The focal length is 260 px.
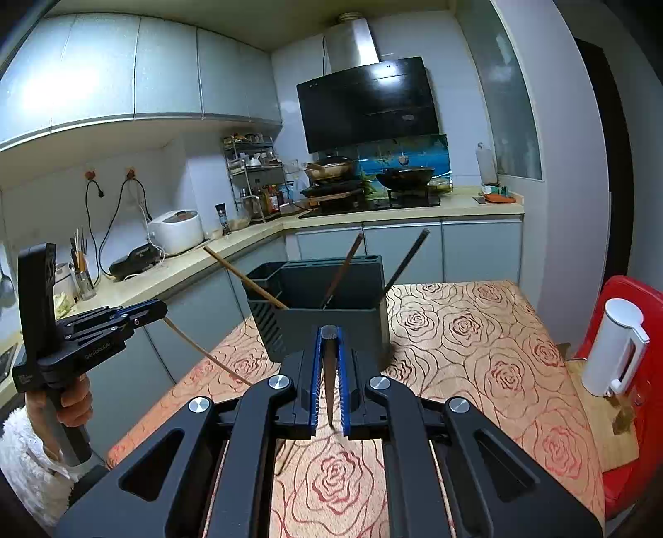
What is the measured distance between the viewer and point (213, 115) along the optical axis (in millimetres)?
1075

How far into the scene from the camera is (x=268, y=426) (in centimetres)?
5.7

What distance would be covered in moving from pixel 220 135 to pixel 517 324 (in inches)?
67.29

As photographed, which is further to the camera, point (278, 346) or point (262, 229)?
point (262, 229)

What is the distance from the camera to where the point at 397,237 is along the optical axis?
43.94 inches

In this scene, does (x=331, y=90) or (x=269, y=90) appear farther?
(x=269, y=90)

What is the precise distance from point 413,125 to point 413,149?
179 mm

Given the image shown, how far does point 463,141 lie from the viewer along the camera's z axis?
124.9 cm

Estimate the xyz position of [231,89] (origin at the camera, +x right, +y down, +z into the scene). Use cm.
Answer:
(-58.1, -109.1, 115.7)

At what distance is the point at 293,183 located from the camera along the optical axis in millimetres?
1691

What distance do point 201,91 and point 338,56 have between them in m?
0.891

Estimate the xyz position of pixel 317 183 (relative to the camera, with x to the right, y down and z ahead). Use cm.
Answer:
(-6.6, -51.1, 140.8)

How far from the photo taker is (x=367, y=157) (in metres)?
1.535

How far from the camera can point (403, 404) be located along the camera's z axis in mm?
65

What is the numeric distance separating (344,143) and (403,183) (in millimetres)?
521

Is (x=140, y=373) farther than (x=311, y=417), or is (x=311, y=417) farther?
(x=140, y=373)

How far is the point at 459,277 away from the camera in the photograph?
41.87 inches
